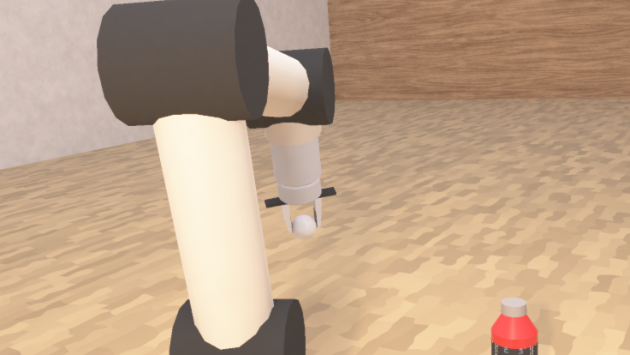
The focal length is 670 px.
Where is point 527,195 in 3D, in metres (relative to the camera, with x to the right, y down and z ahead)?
(0.572, 0.047, 1.781)

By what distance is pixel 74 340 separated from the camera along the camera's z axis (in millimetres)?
1079

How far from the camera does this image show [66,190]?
2.300 m

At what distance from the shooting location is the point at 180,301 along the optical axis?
3.976ft

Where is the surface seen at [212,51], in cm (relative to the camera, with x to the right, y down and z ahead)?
(-8.2, -10.0, 53.0)

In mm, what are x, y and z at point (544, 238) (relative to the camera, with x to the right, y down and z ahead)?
(488, 130, 1407)

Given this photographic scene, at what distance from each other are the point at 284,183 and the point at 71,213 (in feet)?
3.895

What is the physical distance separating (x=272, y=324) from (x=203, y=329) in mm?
69

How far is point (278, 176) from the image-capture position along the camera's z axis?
3.246 feet

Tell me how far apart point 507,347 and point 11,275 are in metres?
1.081

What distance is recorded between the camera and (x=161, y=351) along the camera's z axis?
1015mm

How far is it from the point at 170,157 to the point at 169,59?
94 millimetres

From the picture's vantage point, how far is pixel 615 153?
2240 millimetres

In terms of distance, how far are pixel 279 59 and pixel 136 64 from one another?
0.783ft

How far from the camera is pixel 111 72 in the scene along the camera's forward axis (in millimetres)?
548

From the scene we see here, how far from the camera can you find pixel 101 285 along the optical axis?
1.324m

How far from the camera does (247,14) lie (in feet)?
1.859

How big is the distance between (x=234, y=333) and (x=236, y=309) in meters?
0.026
